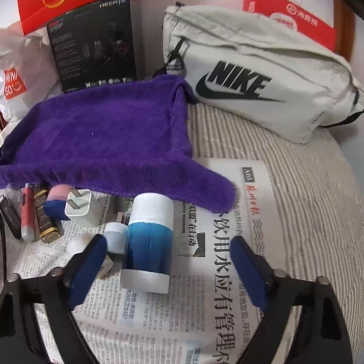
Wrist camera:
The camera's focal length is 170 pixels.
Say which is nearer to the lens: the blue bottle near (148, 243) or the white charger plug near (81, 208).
The blue bottle.
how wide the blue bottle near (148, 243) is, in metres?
0.034 metres.
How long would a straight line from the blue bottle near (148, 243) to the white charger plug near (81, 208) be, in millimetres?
70 millimetres.
